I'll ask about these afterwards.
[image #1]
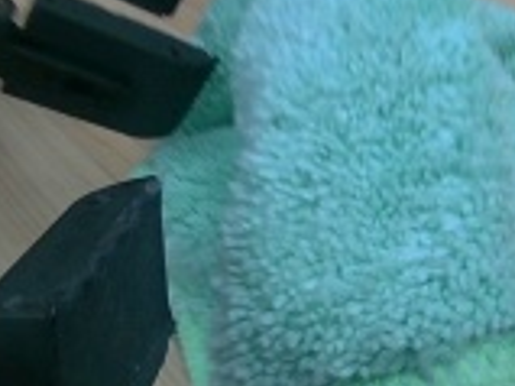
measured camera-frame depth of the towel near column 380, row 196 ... 9.4cm.
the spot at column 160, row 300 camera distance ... 9.1cm.
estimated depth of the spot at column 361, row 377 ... 9.0cm.
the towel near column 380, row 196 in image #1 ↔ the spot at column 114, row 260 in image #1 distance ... 3.6cm.
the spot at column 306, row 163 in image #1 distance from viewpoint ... 9.8cm.
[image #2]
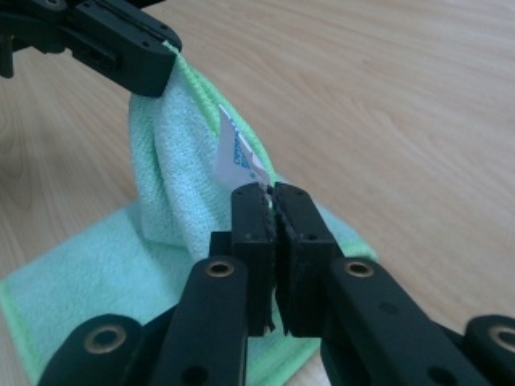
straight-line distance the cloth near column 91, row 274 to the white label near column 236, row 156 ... 11.7cm.
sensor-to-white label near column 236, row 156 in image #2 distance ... 10.0cm.
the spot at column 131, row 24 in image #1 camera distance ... 15.1cm.
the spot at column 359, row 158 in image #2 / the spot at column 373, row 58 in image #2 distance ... 13.8cm.
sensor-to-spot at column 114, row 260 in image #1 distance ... 7.8cm.
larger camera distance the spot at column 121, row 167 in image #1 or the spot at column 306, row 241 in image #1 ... The spot at column 121, row 167 in image #1.
